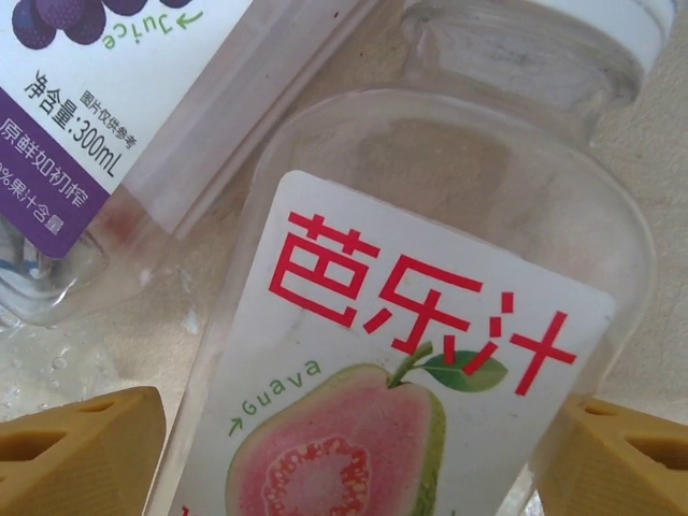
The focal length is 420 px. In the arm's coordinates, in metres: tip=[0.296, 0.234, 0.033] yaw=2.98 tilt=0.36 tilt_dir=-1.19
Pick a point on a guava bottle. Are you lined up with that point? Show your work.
Guava bottle: at (398, 356)
Where the gripper would land: (344, 408)
Error right in the image ≈ 0.013 m
Error up in the image ≈ 0.024 m
Image right, in the arm's axes = (cos(yaw), sin(yaw)) = (cos(2.98), sin(2.98)) = (-0.987, 0.161)
Image up, in the arm's axes = (-sin(yaw), cos(yaw)) = (-0.161, -0.987)
Move = error right · image right + error up · image up = 0.013 · (-0.987, 0.161) + 0.024 · (-0.161, -0.987) = (-0.017, -0.022) m
Target = tip + move = (0.296, 0.234) + (-0.017, -0.022) = (0.279, 0.212) m
Length of the move = √((-0.017)² + (-0.022)²) = 0.028 m
Lined up (within 0.02 m)? 0.028 ≥ 0.02, so no
